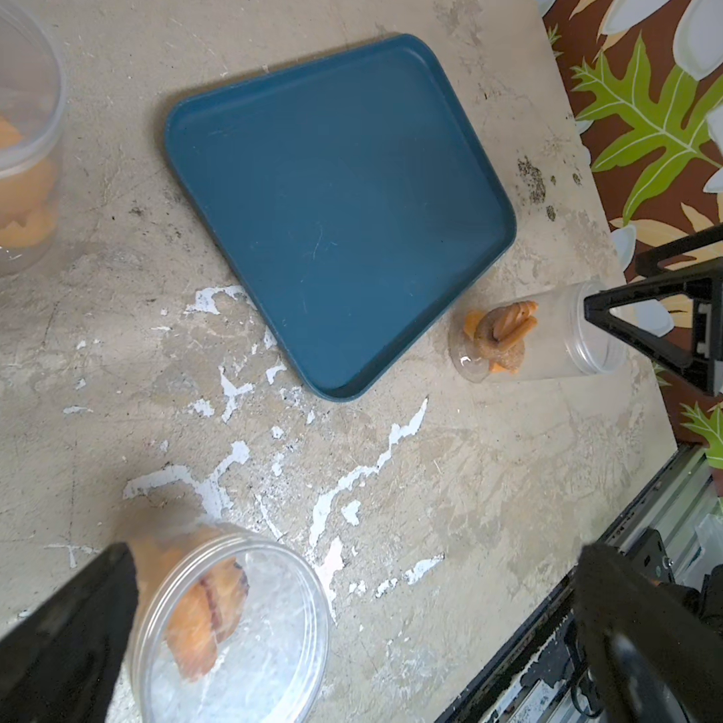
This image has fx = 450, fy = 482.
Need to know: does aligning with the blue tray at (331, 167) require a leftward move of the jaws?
yes

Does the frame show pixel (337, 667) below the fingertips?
yes

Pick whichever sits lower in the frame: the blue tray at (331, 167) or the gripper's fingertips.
the gripper's fingertips

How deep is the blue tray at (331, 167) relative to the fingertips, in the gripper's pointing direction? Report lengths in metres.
0.311

